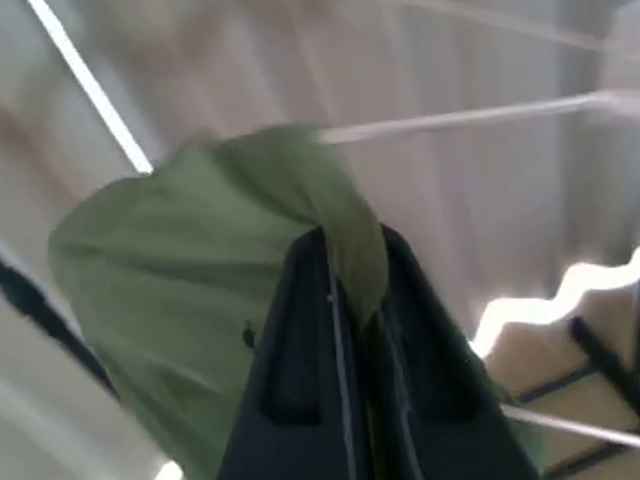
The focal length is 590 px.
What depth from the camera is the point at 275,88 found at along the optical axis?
0.780 meters

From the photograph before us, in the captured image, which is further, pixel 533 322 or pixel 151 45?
pixel 533 322

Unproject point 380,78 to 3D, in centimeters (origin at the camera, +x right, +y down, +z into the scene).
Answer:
(8.1, -22.2, 83.0)

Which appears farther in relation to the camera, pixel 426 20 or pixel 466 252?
pixel 466 252

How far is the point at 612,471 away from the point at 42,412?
1027mm

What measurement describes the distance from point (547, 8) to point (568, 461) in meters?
0.768

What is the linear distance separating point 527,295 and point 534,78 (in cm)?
51.3

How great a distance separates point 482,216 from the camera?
106.1 centimetres

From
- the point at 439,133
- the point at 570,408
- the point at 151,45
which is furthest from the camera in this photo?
the point at 570,408

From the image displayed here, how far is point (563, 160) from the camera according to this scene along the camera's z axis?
103.5 cm

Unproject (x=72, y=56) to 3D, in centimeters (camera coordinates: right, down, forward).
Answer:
(-28.4, -21.0, 67.7)

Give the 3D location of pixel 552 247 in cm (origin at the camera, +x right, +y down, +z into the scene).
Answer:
(45.5, 1.4, 117.7)

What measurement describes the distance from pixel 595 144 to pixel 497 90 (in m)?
0.250

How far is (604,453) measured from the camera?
1.051 meters

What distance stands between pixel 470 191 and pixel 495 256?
0.189 meters

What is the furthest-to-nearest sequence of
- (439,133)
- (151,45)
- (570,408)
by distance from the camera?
(570,408)
(439,133)
(151,45)

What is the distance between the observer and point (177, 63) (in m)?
0.755

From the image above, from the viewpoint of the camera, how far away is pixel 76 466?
118.6 centimetres

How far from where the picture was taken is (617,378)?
3.726 feet

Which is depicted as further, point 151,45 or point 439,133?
point 439,133

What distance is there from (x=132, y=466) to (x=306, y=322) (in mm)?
1300

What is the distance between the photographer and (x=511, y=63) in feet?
2.897

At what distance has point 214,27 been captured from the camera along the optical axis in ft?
2.365
